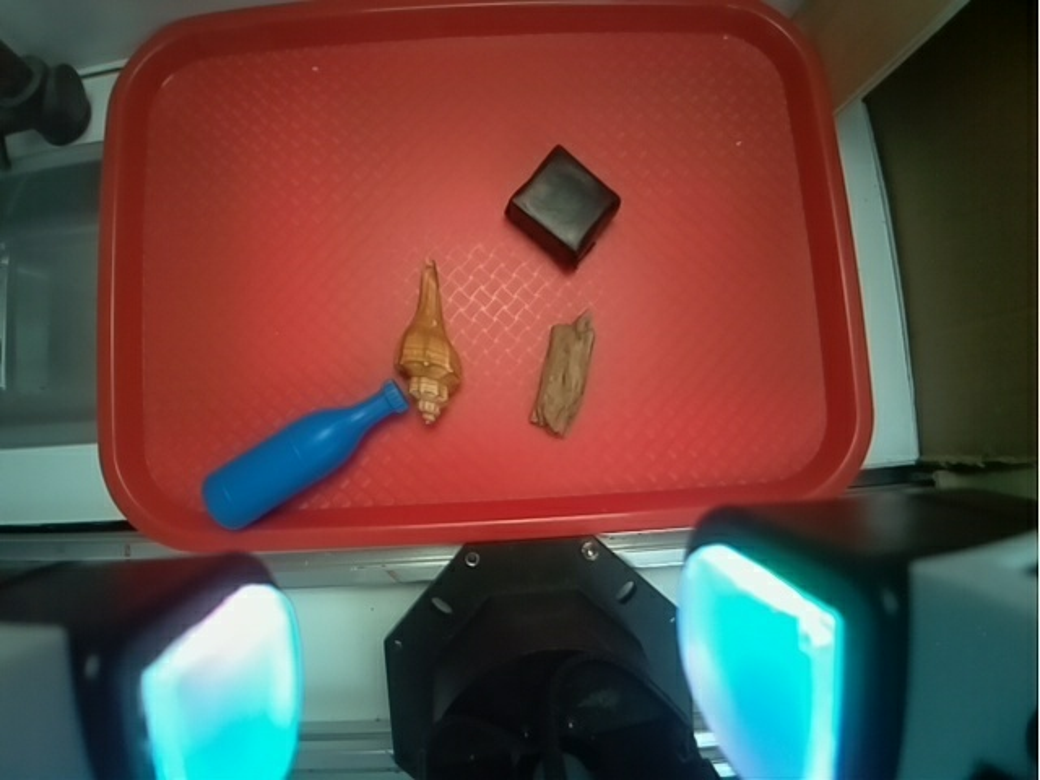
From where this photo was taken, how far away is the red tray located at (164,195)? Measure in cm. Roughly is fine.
29 cm
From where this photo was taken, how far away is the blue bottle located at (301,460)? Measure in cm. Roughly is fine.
25 cm
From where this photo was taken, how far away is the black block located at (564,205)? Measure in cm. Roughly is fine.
27 cm
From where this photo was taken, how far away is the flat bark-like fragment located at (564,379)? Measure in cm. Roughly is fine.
27 cm
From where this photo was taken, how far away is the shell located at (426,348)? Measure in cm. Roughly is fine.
26 cm
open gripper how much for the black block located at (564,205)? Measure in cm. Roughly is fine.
5 cm
